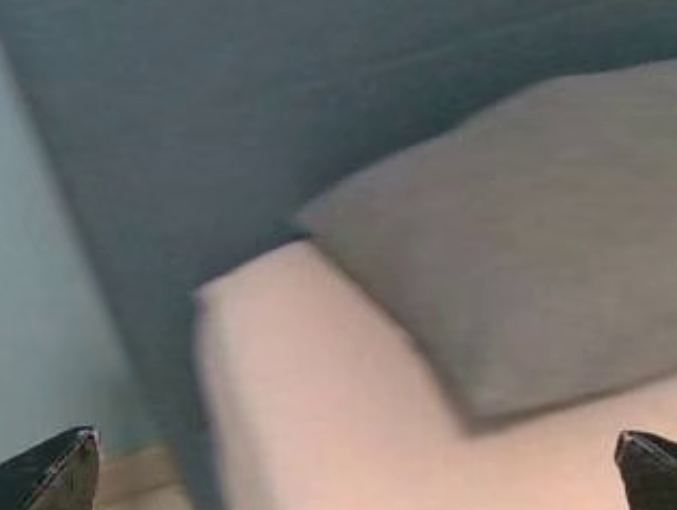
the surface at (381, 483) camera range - 47.3 cm
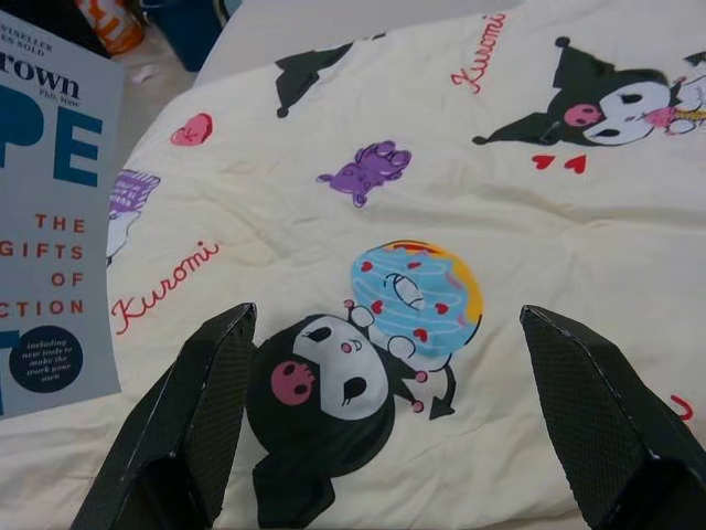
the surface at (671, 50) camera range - 53.0 cm
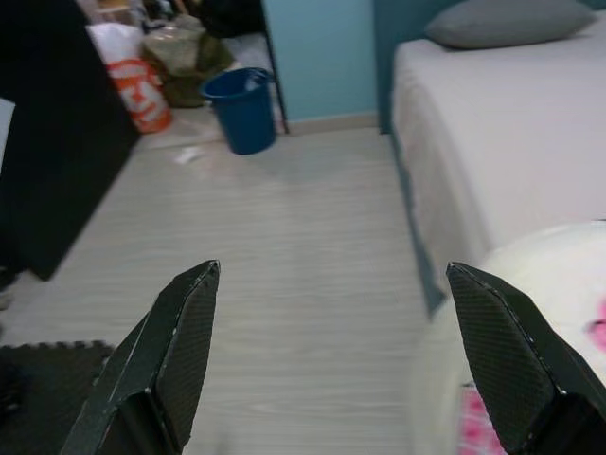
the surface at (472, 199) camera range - 56.5 cm
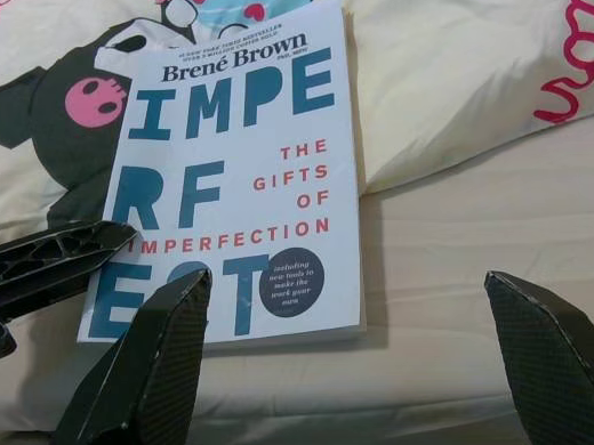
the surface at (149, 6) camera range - 33.3 cm
